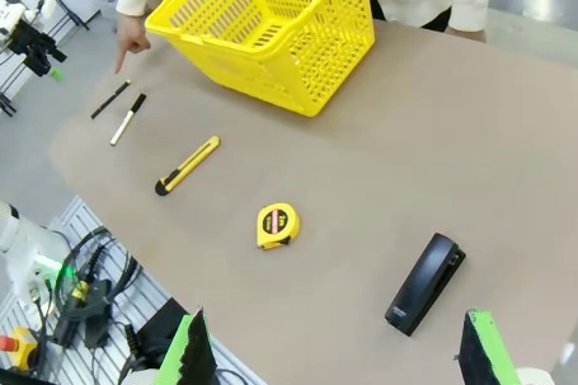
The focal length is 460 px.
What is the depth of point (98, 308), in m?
0.855
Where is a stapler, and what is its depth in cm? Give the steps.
Position in the image: (424, 283)
Edge pixels: (393, 327), (453, 241)
Apparent span = sqrt((453 - 393)**2 + (327 - 241)**2) = 105 px
Real span ~ 11.5 cm
Depth = focal length * real span / apparent span = 460 * 11.5 / 105 = 50.4 cm
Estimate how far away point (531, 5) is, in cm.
196.2
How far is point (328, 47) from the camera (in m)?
0.668
